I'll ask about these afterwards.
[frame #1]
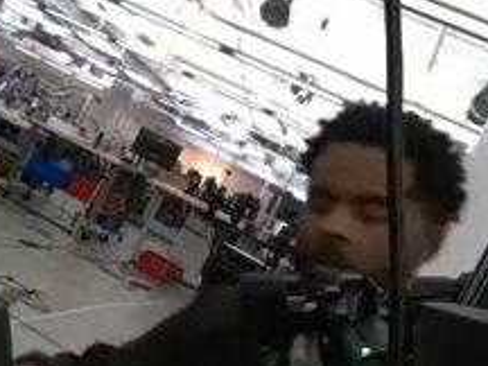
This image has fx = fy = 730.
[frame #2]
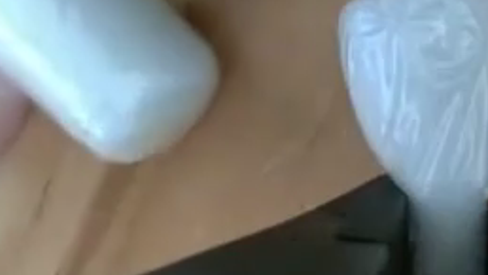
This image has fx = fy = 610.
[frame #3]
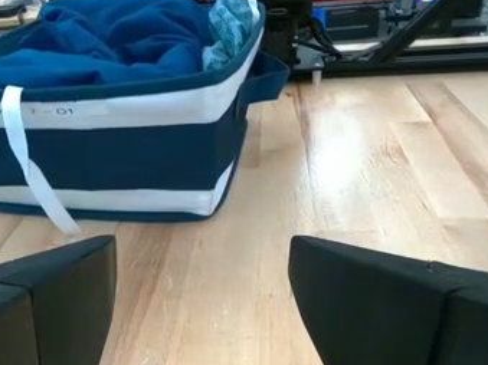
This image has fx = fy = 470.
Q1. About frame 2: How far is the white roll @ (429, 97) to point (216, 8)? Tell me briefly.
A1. Best guess: 0.04 m.

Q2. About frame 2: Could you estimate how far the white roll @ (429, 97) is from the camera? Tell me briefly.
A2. 0.09 m or so.

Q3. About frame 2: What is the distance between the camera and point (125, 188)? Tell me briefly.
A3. Estimated at 0.13 m.

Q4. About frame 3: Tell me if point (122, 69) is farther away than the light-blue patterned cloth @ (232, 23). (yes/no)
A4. no

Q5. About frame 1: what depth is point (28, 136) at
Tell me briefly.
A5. Close to 5.21 m.

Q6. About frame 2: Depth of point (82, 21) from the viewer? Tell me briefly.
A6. I'd estimate 0.10 m.

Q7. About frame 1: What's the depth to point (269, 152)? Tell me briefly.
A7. Approximately 5.12 m.

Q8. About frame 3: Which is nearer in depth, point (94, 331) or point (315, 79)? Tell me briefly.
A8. Point (94, 331).

